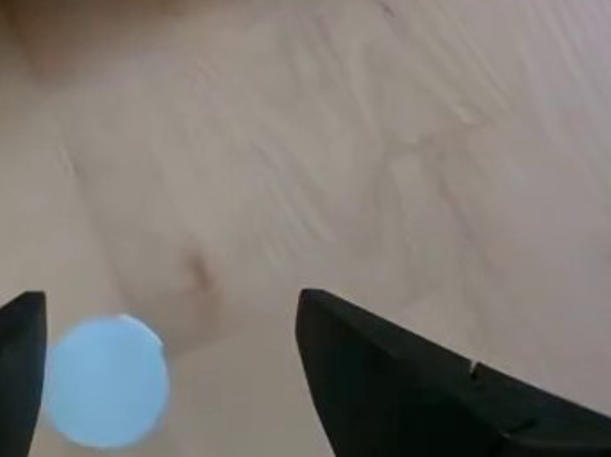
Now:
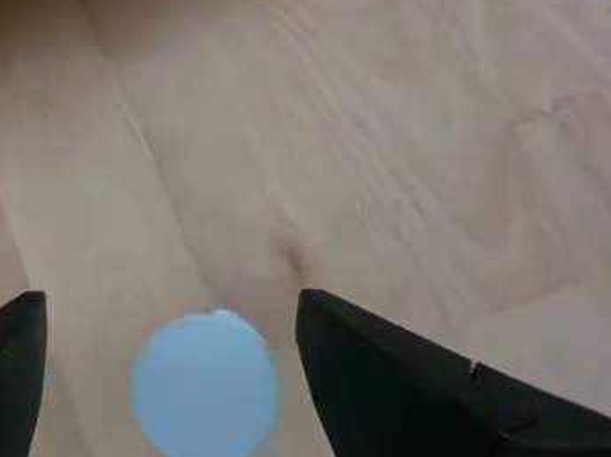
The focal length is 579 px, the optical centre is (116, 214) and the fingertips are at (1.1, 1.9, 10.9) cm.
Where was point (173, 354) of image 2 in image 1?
[82, 353]
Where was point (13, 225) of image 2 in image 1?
out of view
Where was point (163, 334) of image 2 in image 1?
[74, 336]
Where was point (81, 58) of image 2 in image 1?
[14, 86]
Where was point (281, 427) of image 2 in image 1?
[172, 413]
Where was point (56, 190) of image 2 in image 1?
out of view
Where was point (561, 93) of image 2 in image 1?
[426, 132]
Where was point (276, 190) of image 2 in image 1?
[185, 209]
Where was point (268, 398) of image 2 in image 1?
[161, 390]
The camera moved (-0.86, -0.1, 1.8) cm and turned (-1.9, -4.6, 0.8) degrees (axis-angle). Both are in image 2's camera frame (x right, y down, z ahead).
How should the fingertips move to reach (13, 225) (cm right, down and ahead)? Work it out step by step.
Match in image 1: out of view, so can't triangulate
Depth by eye ≈ 17.3 cm
Right of the camera = (x - centre x) · depth / focal length = (13 - 116) · 17.3 / 579 = -3.1 cm
Down from the camera = (y - centre y) · depth / focal length = (225 - 214) · 17.3 / 579 = 0.3 cm
Offset = (right, down, depth) - fingertips = (-3.1, 0.3, 17.3) - (1.1, 1.9, 10.9) = (-4.2, -1.6, 6.4) cm
Between the fingers? no
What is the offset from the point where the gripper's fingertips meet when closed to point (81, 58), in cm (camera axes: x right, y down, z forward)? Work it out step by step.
Match in image 1: (14, 86)
Lens distortion: small
Without the rotation = (14, 86) rotated by (1.9, 4.6, -0.8) degrees = (59, 68)
Shift in x = 59 - 81 = -22 px
Pixels from centre = 59 - 116 = -57 px
Depth = (focal length · move right - pixels from centre · move ahead) / shift = (579 · (-0.86) - (-57) · 1.8) / (-22) = (-497.94 - (-102.6)) / (-22) = -395.34 / (-22) = 18.0 cm
Right of the camera = (x - centre x) · depth / focal length = (81 - 116) · 18.0 / 579 = -1.1 cm
Down from the camera = (y - centre y) · depth / focal length = (58 - 214) · 18.0 / 579 = -4.8 cm
Offset = (right, down, depth) - fingertips = (-1.1, -4.8, 18.0) - (1.1, 1.9, 10.9) = (-2.2, -6.7, 7.1) cm
Between the fingers? no
